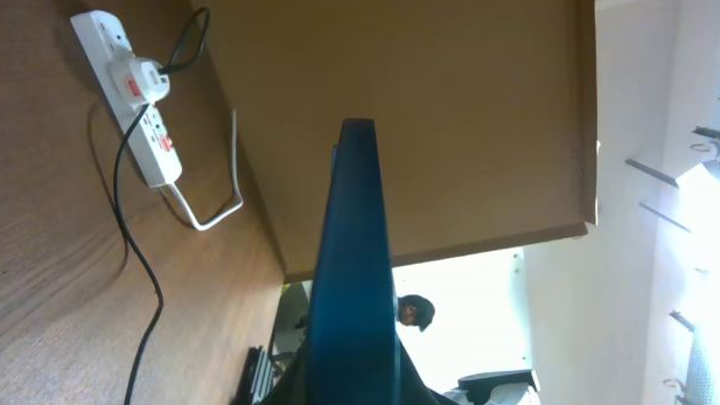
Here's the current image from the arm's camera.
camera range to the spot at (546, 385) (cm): 304.5
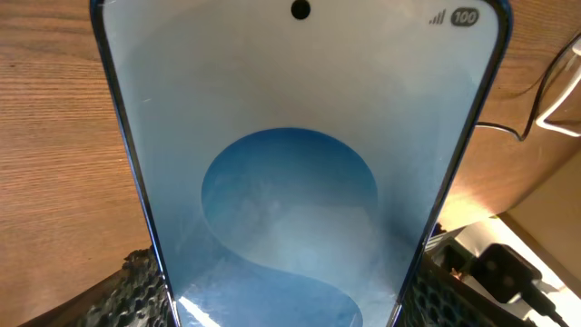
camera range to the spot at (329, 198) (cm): 7.2
